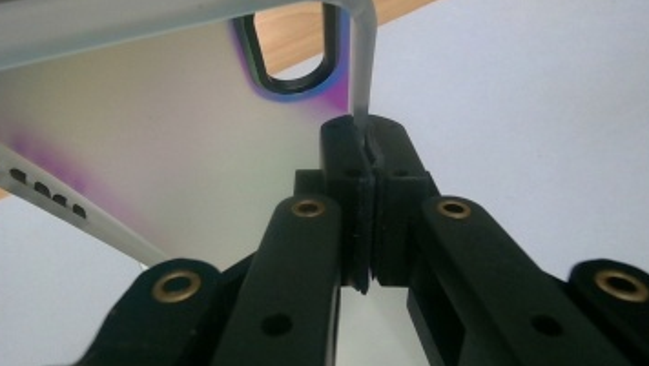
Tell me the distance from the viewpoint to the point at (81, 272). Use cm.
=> 24.3 centimetres
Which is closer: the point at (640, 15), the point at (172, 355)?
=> The point at (172, 355)
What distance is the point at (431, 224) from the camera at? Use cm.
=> 7.6 centimetres
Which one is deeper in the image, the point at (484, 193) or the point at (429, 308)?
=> The point at (484, 193)
